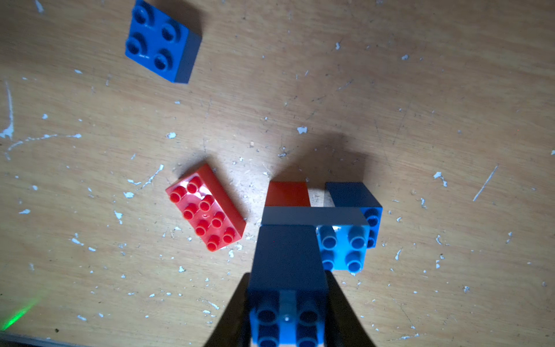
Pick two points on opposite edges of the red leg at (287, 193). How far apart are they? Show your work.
Physical size ≈ 3.1 cm
Edges: (267, 193), (308, 194)
Size in pixels = √((308 − 267)² + (194 − 193)²) = 41 px
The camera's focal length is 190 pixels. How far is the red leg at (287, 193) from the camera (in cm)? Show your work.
Depth = focal length × physical size / size in pixels = 190 × 3.1 / 41 = 14.4 cm
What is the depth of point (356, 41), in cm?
13.0
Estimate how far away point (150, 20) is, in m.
0.112
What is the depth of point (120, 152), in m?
0.160
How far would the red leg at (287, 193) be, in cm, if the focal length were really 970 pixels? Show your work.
Depth = focal length × physical size / size in pixels = 970 × 3.1 / 41 = 73.3 cm
